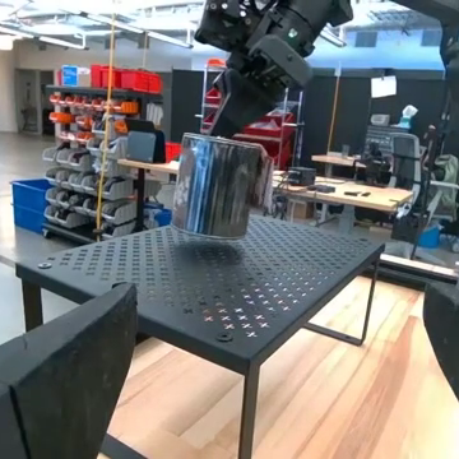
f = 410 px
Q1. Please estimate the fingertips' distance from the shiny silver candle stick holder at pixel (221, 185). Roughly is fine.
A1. I'd put it at 28 cm.

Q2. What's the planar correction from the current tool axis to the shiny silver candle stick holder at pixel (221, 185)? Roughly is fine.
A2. Move 4 cm to the left and 3 cm down.

